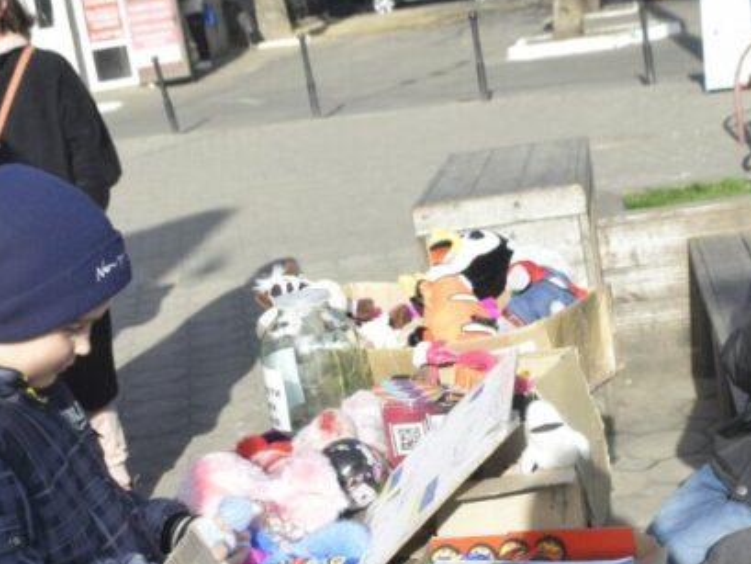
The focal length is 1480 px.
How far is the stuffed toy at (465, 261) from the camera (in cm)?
554.7
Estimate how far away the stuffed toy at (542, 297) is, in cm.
562.1
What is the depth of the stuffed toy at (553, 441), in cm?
410.2
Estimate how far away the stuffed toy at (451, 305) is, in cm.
523.4
